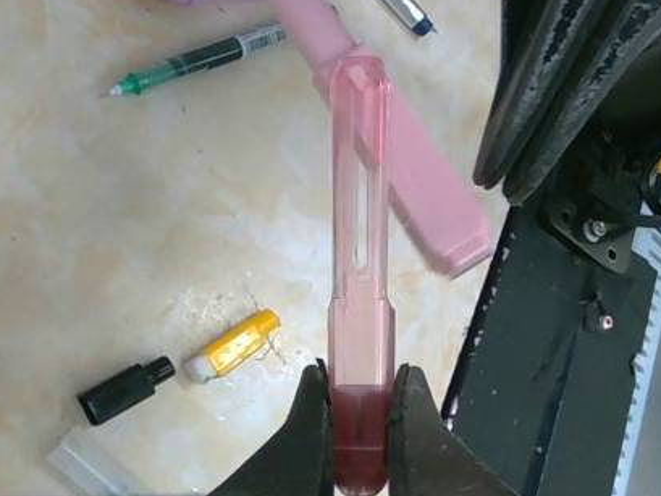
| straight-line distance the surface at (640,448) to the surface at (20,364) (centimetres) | 32.7 |
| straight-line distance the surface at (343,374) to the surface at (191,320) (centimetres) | 16.1 |
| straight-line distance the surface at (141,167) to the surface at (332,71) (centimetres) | 16.3 |
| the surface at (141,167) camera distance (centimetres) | 28.4 |
